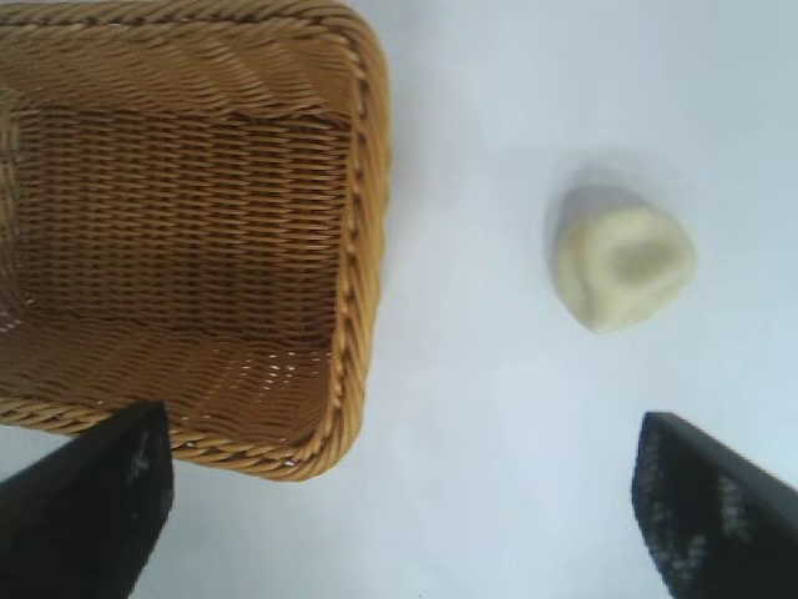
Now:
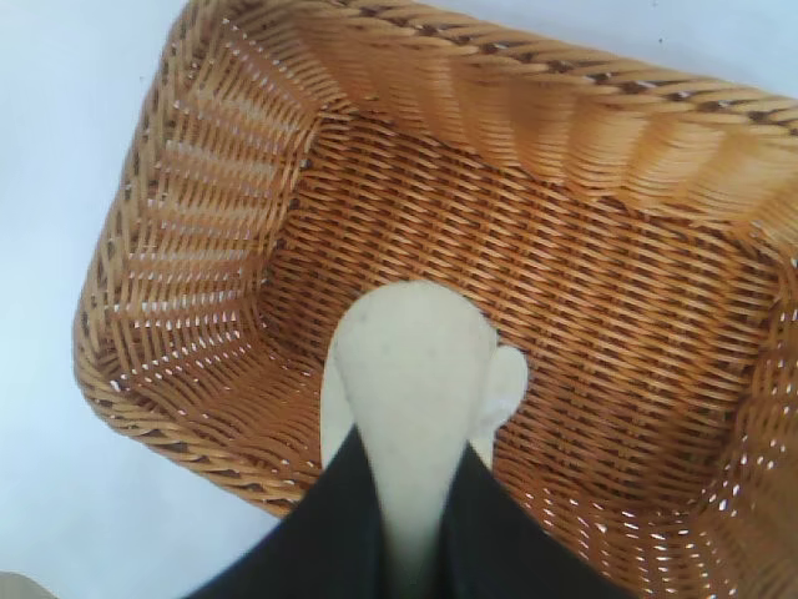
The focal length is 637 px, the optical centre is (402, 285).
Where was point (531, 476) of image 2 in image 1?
[240, 347]
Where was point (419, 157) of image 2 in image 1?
[98, 126]
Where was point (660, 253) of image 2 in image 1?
[281, 146]
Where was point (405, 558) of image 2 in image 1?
moved
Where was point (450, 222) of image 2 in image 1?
[135, 171]
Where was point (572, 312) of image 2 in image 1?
[236, 212]
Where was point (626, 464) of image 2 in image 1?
[302, 315]
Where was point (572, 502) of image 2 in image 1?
[272, 356]
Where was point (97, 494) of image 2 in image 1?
out of view
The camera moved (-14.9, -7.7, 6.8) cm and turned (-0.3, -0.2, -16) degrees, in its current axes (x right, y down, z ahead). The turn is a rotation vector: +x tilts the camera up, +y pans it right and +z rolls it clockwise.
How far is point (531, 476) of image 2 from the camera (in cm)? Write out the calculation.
In image 1: (240, 347)
Lens distortion: small
With the camera's turn undone = (240, 347) rotated by (0.3, 0.2, 16) degrees = (232, 297)
Parallax in x = 232 - 531 = -299 px
Pixels from centre = 232 - 402 = -170 px
Depth = (focal length × move right - pixels from centre × move ahead) / parallax = (637 × (-14.9) - (-170) × 6.8) / (-299) = (-9491.3 - (-1156)) / (-299) = -8335.3 / (-299) = 27.9 cm
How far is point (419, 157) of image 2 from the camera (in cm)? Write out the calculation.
In image 1: (98, 126)
Lens distortion: small
With the camera's turn undone = (98, 126) rotated by (0.3, 0.2, 16) degrees = (156, 45)
Parallax in x = 156 - 419 = -263 px
Pixels from centre = 156 - 402 = -246 px
Depth = (focal length × move right - pixels from centre × move ahead) / parallax = (637 × (-14.9) - (-246) × 6.8) / (-263) = (-9491.3 - (-1672.8)) / (-263) = -7818.5 / (-263) = 29.7 cm
